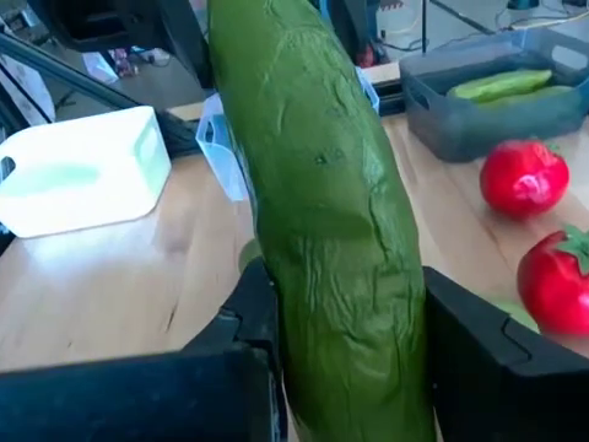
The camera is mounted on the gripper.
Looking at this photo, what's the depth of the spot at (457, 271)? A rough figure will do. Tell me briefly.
Approximately 32 centimeters.
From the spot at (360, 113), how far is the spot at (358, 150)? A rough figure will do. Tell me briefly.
~1 centimeter
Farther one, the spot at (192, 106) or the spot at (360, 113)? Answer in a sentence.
It would be the spot at (192, 106).
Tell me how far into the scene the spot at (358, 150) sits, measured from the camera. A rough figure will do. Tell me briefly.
Roughly 8 centimeters from the viewpoint.
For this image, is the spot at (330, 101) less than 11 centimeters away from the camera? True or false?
True.
